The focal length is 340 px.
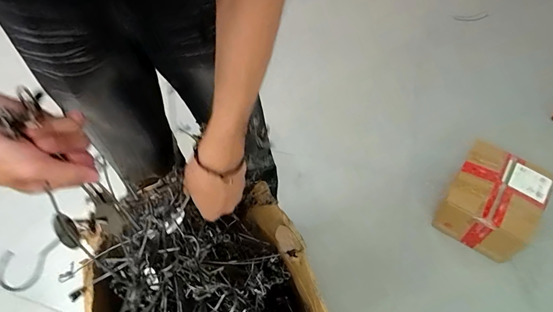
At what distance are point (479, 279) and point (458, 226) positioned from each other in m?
0.197

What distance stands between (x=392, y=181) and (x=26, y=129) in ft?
3.928

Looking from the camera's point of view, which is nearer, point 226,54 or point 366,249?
point 226,54

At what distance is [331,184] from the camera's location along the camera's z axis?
4.535 ft

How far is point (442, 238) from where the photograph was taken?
3.764 ft

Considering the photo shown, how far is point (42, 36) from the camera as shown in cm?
47.6

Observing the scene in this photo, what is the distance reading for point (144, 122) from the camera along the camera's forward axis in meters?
0.660

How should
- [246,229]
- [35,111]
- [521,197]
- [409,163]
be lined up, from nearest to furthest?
1. [35,111]
2. [246,229]
3. [521,197]
4. [409,163]

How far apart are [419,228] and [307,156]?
1.774ft

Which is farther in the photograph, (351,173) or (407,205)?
(351,173)

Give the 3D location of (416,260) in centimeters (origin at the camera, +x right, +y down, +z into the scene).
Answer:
(47.5, 35.3, 113.9)

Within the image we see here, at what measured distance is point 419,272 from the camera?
1.122 m

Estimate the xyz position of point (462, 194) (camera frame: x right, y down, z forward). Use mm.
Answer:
(566, 118, 1020)

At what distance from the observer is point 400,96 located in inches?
56.28

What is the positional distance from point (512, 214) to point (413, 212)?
0.298 meters

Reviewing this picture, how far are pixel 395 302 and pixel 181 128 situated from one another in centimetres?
85.7

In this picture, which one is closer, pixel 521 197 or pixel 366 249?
pixel 521 197

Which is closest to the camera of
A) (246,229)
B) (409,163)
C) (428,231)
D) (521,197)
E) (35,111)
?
(35,111)

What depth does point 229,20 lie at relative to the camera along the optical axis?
35.3 cm

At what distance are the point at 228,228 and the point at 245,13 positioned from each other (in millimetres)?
449

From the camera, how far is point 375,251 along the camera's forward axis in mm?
1199

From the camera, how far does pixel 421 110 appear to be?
1339 mm

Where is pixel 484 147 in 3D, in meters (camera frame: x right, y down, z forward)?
(0.695, -0.027, 1.119)
